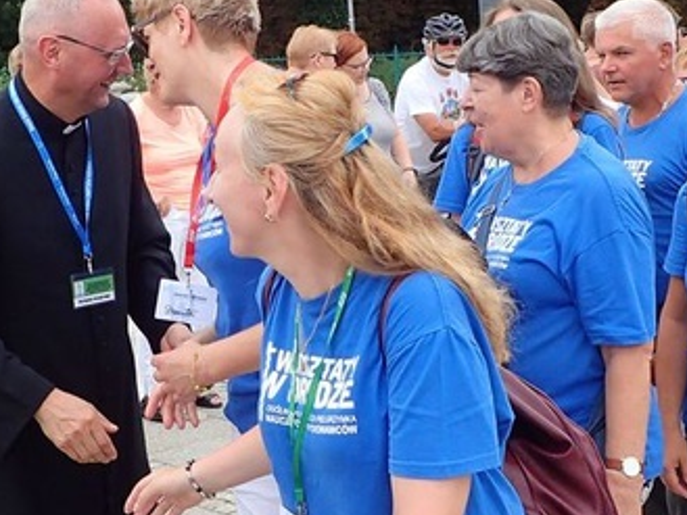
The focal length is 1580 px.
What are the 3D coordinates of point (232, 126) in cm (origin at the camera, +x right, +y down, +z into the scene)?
(-17, -20, 248)

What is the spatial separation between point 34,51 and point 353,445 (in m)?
1.67

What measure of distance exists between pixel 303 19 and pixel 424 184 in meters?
35.0

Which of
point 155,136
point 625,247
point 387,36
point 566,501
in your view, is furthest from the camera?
point 387,36

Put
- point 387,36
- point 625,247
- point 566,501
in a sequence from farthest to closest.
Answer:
point 387,36 → point 625,247 → point 566,501

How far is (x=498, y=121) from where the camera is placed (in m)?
3.48

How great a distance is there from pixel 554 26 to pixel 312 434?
1548mm

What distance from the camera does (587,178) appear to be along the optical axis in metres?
3.37

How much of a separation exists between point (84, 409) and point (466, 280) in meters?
1.37

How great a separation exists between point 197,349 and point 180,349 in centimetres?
5

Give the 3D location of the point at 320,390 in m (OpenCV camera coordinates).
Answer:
(-0.03, 0.20, 2.35)

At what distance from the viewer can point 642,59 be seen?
430 centimetres

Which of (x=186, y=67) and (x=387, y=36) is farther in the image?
(x=387, y=36)

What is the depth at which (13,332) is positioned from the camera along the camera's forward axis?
366 centimetres

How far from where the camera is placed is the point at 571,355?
11.2 ft

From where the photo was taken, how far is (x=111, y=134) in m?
3.90

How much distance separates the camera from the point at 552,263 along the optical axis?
11.0 feet

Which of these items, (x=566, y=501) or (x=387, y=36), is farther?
(x=387, y=36)

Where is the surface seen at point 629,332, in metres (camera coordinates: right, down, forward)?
(0.61, 0.16, 3.33)

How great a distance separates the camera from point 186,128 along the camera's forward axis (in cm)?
758

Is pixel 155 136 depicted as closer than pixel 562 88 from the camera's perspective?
No

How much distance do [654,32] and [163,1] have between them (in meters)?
1.42

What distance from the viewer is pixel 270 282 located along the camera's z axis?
2710mm
